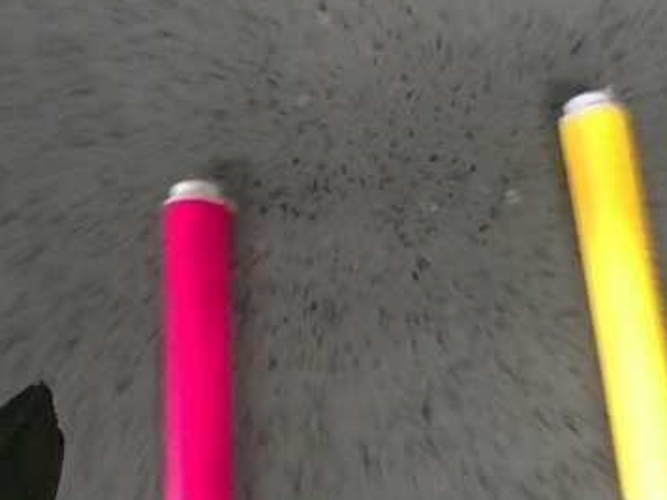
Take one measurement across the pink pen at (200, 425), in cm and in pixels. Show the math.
Physical size ≈ 1.6 cm
Edge pixels: (162, 425), (232, 425)
Size in the image = 232 - 162 = 70 px
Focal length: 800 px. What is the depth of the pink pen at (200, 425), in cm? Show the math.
Distance from the camera = focal length × physical size / size in the image = 800 × 1.6 / 70 = 18.3 cm
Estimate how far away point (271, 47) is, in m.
0.217
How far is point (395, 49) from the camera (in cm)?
21.5
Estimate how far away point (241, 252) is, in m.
0.206
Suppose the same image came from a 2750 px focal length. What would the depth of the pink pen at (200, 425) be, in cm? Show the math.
Distance from the camera = focal length × physical size / size in the image = 2750 × 1.6 / 70 = 62.9 cm
